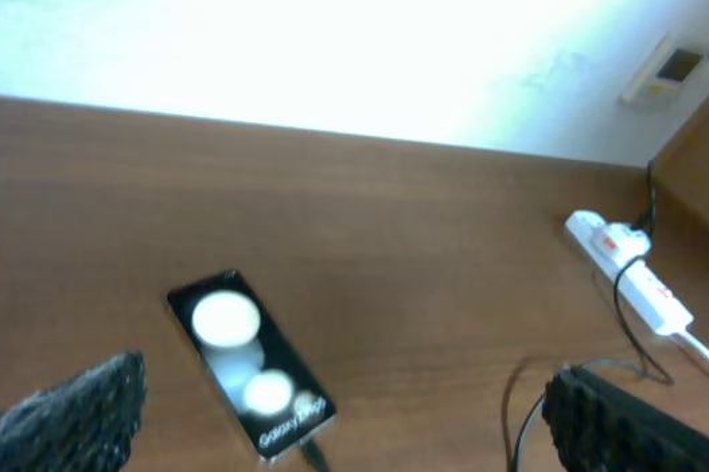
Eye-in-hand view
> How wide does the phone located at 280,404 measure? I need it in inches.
2.7 inches
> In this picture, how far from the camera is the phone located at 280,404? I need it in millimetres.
336 millimetres
